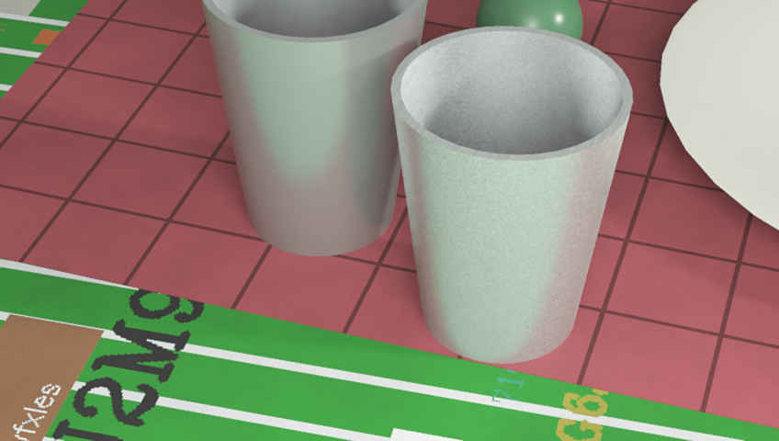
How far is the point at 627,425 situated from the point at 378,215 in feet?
0.395

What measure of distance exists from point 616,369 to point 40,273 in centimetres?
20.0

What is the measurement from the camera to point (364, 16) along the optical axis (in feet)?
1.941

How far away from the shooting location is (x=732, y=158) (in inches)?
24.09

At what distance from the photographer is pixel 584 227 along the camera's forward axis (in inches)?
20.31

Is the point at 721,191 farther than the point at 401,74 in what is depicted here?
Yes

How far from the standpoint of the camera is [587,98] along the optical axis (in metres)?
0.536

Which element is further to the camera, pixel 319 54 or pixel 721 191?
pixel 721 191

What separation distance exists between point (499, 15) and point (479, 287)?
0.167m

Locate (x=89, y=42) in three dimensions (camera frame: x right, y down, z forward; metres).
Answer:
(-0.125, -0.074, 0.700)

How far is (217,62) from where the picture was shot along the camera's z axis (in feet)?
1.823

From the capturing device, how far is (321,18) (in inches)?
23.49

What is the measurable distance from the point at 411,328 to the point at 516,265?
60 millimetres

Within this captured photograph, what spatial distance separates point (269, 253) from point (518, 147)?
0.321 ft

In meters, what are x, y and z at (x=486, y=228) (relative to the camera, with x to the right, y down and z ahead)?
(0.029, 0.002, 0.504)

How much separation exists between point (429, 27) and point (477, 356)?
20.7cm

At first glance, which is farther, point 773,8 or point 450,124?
point 773,8

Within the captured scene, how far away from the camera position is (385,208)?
1.938 feet

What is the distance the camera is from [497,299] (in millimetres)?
526

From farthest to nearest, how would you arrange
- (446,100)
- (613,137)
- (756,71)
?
(756,71), (446,100), (613,137)

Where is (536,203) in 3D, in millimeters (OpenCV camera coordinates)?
(44, -5, 496)

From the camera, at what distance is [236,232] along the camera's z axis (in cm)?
60.0

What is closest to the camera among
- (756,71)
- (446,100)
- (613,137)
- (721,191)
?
(613,137)
